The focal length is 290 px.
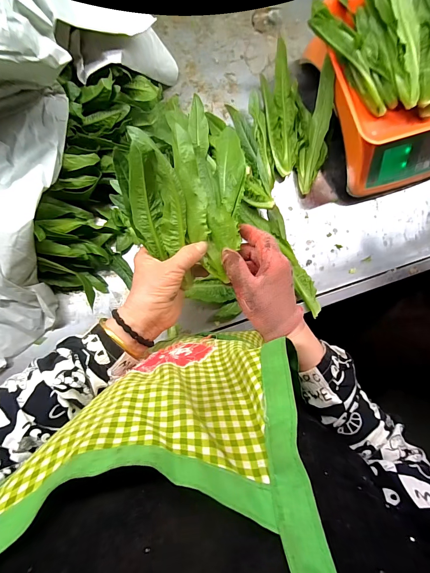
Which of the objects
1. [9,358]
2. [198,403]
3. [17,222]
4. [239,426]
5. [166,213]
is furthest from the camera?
[9,358]

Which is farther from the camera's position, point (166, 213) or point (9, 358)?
point (9, 358)

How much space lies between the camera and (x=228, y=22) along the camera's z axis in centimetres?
53.4

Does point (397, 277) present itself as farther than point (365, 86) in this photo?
Yes

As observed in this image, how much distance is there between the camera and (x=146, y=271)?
32.6 centimetres

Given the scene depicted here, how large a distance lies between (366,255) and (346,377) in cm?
30.0

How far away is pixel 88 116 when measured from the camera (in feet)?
1.376

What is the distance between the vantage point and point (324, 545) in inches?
5.78

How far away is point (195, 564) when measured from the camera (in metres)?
0.141

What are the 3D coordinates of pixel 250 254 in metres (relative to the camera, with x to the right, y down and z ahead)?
(0.045, -0.041, 0.365)

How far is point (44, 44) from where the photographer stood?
0.300 metres

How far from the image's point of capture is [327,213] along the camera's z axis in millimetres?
545

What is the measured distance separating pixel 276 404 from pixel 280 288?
0.460 ft

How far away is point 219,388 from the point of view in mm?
250

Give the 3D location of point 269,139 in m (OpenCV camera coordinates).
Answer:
(0.097, -0.262, 0.513)

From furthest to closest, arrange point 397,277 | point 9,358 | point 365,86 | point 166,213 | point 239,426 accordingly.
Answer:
point 397,277 → point 9,358 → point 365,86 → point 166,213 → point 239,426

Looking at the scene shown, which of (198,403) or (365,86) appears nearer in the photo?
(198,403)

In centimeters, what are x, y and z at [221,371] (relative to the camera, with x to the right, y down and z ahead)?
(0.6, 8.2, 27.7)

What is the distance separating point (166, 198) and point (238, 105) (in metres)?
0.333

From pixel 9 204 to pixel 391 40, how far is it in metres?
0.551

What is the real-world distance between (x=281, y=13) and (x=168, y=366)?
2.238ft

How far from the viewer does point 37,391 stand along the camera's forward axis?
287 mm

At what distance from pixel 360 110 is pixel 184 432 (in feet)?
1.620
